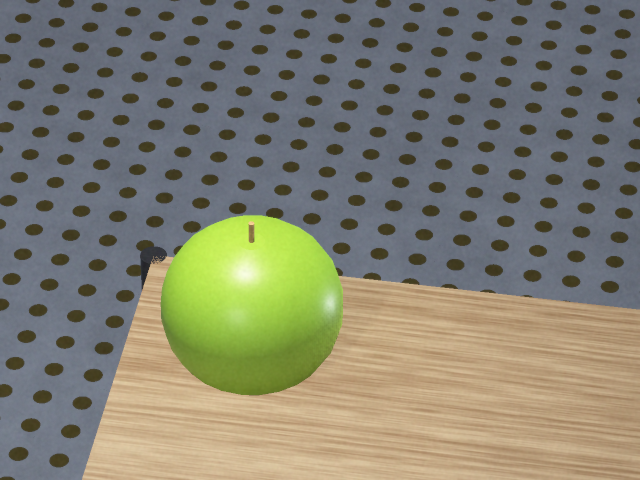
Which object lies further away from the lens, the spot at [274, 349] or the spot at [607, 23]? -> the spot at [607, 23]
The spot at [214, 216] and the spot at [155, 255]: which of them is farther from the lens? -> the spot at [214, 216]
Determine whether the spot at [119, 9] is positioned farther from the camera than the spot at [510, 367]. (yes/no) -> yes
Quick one: depth of the spot at [118, 14]? I need it in centimetres. No need to be exact. -> 361 centimeters
Estimate how far the spot at [118, 14] lies from the spot at [607, 23] in the physical scene. I need it in centimetres. No need to be exact. -> 67 centimeters
What's the as-the-crow-flies distance from the spot at [510, 367] to the spot at [119, 9]? I need it in centimetres. No need to be exact. -> 248 centimeters
